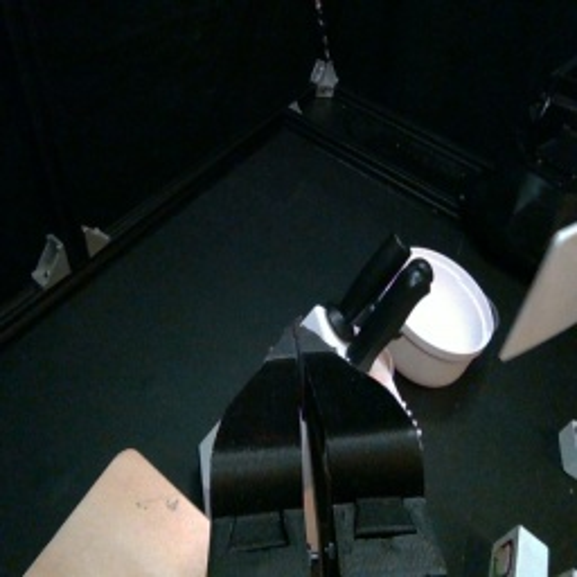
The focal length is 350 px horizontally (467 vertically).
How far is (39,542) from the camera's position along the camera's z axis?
0.24m

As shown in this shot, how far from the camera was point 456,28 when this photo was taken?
0.62 metres

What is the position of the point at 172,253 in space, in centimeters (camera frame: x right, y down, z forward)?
(-13.6, -3.3, 41.0)

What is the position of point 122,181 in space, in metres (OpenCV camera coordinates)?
(-0.181, -0.089, 0.382)

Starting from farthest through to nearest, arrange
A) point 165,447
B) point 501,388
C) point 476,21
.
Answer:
point 476,21 > point 501,388 > point 165,447

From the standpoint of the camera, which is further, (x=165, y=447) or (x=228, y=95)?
(x=228, y=95)

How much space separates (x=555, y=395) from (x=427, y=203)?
27.7 cm

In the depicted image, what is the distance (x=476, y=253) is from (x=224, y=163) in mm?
388

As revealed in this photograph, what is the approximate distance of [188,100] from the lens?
0.43 meters

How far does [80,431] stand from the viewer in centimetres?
28.4

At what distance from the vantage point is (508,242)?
1.649 feet

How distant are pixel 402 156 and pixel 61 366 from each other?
23.39 inches

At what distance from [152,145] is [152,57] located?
0.07 m

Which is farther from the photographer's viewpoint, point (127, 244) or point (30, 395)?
point (127, 244)

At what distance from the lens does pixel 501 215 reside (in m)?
0.51

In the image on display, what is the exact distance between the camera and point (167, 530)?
15.8 centimetres

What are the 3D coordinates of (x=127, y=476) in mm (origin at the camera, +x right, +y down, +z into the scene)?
(-77, 66, 167)

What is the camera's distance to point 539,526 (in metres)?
0.31

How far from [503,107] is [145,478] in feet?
2.41

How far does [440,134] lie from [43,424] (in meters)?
0.74

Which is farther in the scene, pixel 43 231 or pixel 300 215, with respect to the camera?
pixel 300 215

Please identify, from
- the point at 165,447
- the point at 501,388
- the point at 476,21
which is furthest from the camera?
the point at 476,21

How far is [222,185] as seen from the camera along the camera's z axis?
49.7 centimetres
